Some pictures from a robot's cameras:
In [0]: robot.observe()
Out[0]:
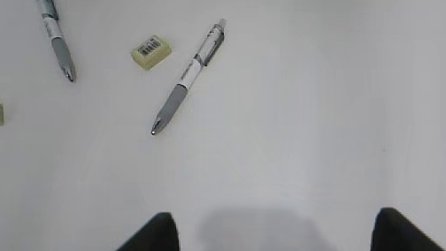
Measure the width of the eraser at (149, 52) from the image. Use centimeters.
2.3 cm
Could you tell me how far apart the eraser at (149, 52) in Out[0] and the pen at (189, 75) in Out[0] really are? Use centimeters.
4.7 cm
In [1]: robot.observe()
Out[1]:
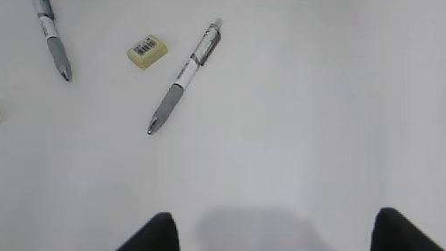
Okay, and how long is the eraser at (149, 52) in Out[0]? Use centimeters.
3.6 cm
